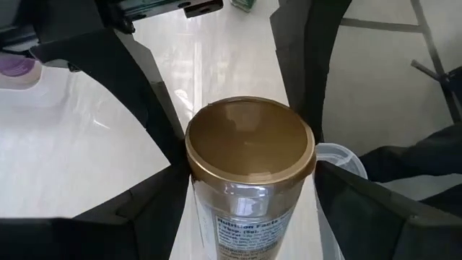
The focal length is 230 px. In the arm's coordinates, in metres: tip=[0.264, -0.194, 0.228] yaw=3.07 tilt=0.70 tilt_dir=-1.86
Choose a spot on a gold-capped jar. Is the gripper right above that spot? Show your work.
Gold-capped jar: pixel (249, 154)
Going straight down, the gripper lands at: (254, 172)
Gap right in the image ≈ -0.003 m
Gap up in the image ≈ 0.007 m
Image right, in the arm's axes = (cos(yaw), sin(yaw)) = (cos(3.07), sin(3.07)) = (-0.997, 0.072)
Image up, in the arm's axes = (-sin(yaw), cos(yaw)) = (-0.072, -0.997)
Move = gap right × image right + gap up × image up = -0.003 × (-0.997, 0.072) + 0.007 × (-0.072, -0.997) = (0.002, -0.007) m
Target = tip + move = (0.264, -0.194) + (0.002, -0.007) = (0.266, -0.201) m
Distance to move = √(0.002² + (-0.007)²) = 0.007 m
Lined up (within 0.02 m)? 0.007 < 0.02, so yes
